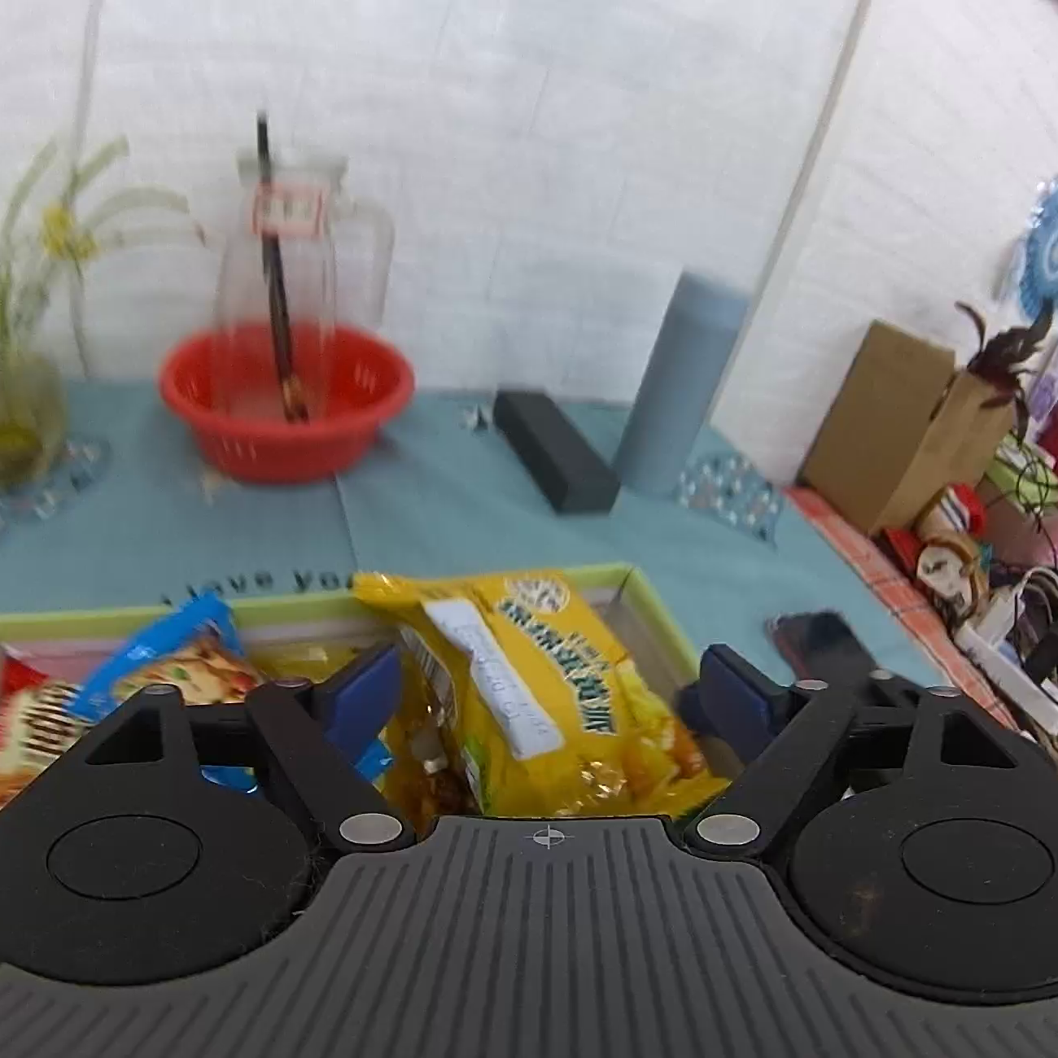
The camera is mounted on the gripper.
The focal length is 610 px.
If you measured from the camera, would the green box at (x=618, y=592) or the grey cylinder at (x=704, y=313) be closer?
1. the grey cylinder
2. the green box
2.
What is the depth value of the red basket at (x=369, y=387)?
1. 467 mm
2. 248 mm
1.
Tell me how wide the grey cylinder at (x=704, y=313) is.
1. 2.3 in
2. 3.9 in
1.
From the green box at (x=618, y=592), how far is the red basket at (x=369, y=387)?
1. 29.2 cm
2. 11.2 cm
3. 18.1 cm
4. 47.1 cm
1.
